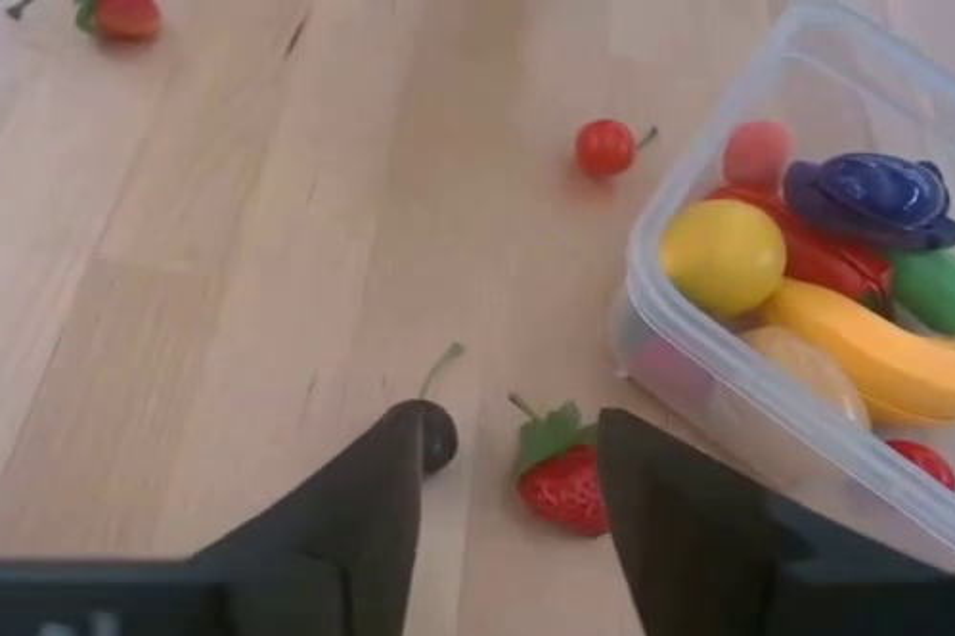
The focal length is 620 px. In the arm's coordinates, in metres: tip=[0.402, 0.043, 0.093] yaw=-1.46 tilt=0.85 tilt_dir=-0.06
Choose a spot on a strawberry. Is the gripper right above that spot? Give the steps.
Strawberry: at (555, 466)
Spot straight below the gripper: (414, 541)
Offset right in the picture ≈ 0.042 m
Offset up in the picture ≈ 0.021 m
Picture right, in the arm's axes = (cos(yaw), sin(yaw)) = (cos(-1.46), sin(-1.46)) = (0.111, -0.994)
Picture up, in the arm's axes = (-sin(yaw), cos(yaw)) = (0.994, 0.111)
Move = offset right × picture right + offset up × picture up = 0.042 × (0.111, -0.994) + 0.021 × (0.994, 0.111) = (0.026, -0.039) m
Goal = tip + move = (0.402, 0.043) + (0.026, -0.039) = (0.428, 0.004) m
Distance to move = √(0.026² + (-0.039)²) = 0.047 m
Lined up (within 0.02 m)? 0.047 ≥ 0.02, so no
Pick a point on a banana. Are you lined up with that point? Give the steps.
Banana: at (923, 376)
Spot straight below the gripper: (414, 541)
Offset right in the picture ≈ 0.182 m
Offset up in the picture ≈ 0.058 m
Picture right, in the arm's axes = (cos(yaw), sin(yaw)) = (cos(-1.46), sin(-1.46)) = (0.111, -0.994)
Picture up, in the arm's axes = (-sin(yaw), cos(yaw)) = (0.994, 0.111)
Move = offset right × picture right + offset up × picture up = 0.182 × (0.111, -0.994) + 0.058 × (0.994, 0.111) = (0.078, -0.174) m
Goal = tip + move = (0.402, 0.043) + (0.078, -0.174) = (0.480, -0.131) m
Distance to move = √(0.078² + (-0.174)²) = 0.191 m
Lined up (within 0.02 m)? 0.191 ≥ 0.02, so no
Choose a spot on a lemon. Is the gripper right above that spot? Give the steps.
Lemon: at (722, 240)
Spot straight below the gripper: (414, 541)
Offset right in the picture ≈ 0.102 m
Offset up in the picture ≈ 0.098 m
Picture right, in the arm's axes = (cos(yaw), sin(yaw)) = (cos(-1.46), sin(-1.46)) = (0.111, -0.994)
Picture up, in the arm's axes = (-sin(yaw), cos(yaw)) = (0.994, 0.111)
Move = offset right × picture right + offset up × picture up = 0.102 × (0.111, -0.994) + 0.098 × (0.994, 0.111) = (0.109, -0.091) m
Goal = tip + move = (0.402, 0.043) + (0.109, -0.091) = (0.511, -0.048) m
Distance to move = √(0.109² + (-0.091)²) = 0.142 m
Lined up (within 0.02 m)? 0.142 ≥ 0.02, so no
